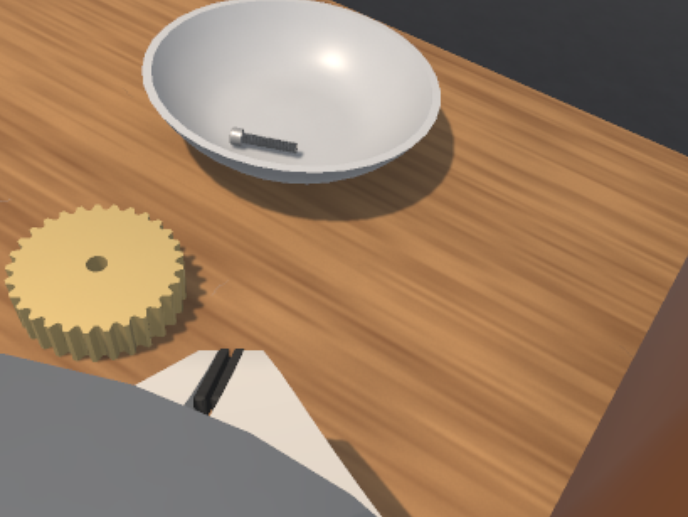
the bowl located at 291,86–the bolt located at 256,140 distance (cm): 4.3
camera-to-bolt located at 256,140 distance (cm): 23.3
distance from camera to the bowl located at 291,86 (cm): 26.5
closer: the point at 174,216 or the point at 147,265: point at 147,265
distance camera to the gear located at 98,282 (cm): 17.6
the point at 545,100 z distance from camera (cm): 29.0
